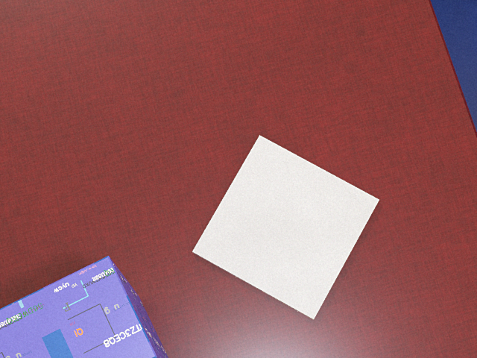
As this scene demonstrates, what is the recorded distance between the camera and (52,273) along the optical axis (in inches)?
30.96

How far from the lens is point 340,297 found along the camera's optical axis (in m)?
0.780

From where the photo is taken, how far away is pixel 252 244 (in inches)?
30.88

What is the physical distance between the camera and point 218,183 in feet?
2.622

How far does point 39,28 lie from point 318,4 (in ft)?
0.657

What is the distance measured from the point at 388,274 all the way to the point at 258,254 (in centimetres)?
8.9

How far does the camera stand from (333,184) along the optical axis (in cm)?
79.3

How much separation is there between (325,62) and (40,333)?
312mm

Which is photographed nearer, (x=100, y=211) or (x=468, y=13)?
(x=100, y=211)

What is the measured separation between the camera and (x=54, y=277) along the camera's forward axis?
2.577 feet

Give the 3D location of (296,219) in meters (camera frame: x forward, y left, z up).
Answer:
(0.788, -0.039, -0.028)

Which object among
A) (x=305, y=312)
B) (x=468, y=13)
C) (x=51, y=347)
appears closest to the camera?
(x=51, y=347)

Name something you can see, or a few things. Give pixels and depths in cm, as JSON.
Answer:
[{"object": "tile", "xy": [285, 227], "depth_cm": 78.7}]

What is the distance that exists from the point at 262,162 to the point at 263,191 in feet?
0.066

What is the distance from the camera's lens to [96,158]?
80.4 centimetres

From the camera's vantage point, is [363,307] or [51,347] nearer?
[51,347]

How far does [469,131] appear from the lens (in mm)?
805

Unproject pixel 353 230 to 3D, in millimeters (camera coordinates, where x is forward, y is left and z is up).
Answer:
(786, -78, -35)
